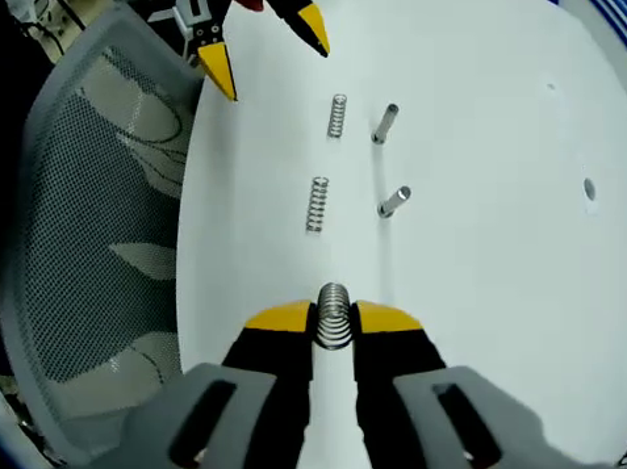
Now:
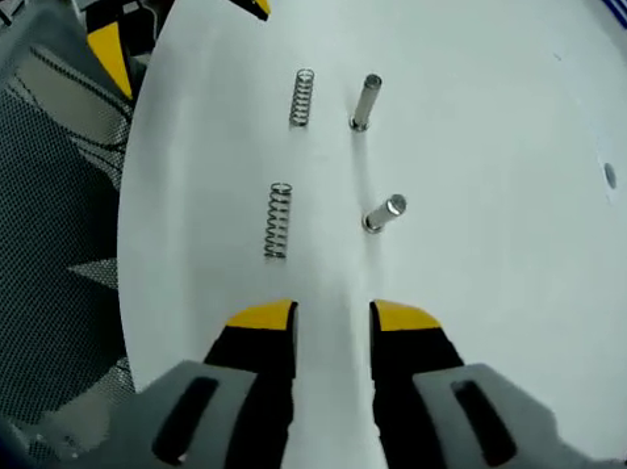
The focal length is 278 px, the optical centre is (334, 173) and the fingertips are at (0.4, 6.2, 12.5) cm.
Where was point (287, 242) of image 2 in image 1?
[323, 221]
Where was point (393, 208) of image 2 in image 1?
[402, 194]
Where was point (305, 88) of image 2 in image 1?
[340, 109]
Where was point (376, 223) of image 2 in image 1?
[388, 210]
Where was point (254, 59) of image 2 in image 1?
[302, 80]
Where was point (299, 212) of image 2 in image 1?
[332, 200]
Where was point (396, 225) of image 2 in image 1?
[402, 213]
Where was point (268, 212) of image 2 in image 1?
[310, 198]
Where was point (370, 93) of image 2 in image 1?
[389, 116]
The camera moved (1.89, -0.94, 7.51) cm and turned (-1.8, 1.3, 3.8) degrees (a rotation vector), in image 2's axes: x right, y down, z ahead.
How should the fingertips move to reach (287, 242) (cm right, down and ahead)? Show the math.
Same point in image 1: (323, 221)
Lens distortion: small
With the camera's turn undone = (323, 221) rotated by (1.8, -1.3, -3.8) degrees = (320, 213)
Parallax in x = 320 − 287 = 33 px
Pixels from centre = 320 − 334 = -14 px
Depth = (focal length × move right − pixels from centre × move ahead) / parallax = (278 × 1.89 − (-14) × 7.51) / 33 = (525.42 − (-105.14)) / 33 = 630.56 / 33 = 19.1 cm
Right of the camera ≈ -3.3 cm
Down from the camera ≈ 4.9 cm
From the fingertips = (right, down, depth) − fingertips = (-3.3, 4.9, 19.1) − (0.4, 6.2, 12.5) = (-3.7, -1.3, 6.6) cm
Would closing now pinch that exact spot? no
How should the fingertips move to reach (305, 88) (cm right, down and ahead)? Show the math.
Same point in image 1: (340, 109)
Lens distortion: small
With the camera's turn undone = (340, 109) rotated by (1.8, -1.3, -3.8) degrees = (329, 100)
Parallax in x = 329 − 305 = 24 px
Pixels from centre = 329 − 334 = -5 px
Depth = (focal length × move right − pixels from centre × move ahead) / parallax = (278 × 1.89 − (-5) × 7.51) / 24 = (525.42 − (-37.55)) / 24 = 562.97 / 24 = 23.5 cm
Right of the camera ≈ -2.6 cm
Down from the camera ≈ -7.4 cm
From the fingertips = (right, down, depth) − fingertips = (-2.6, -7.4, 23.5) − (0.4, 6.2, 12.5) = (-3.0, -13.6, 11.0) cm
Would closing now pinch that exact spot? no
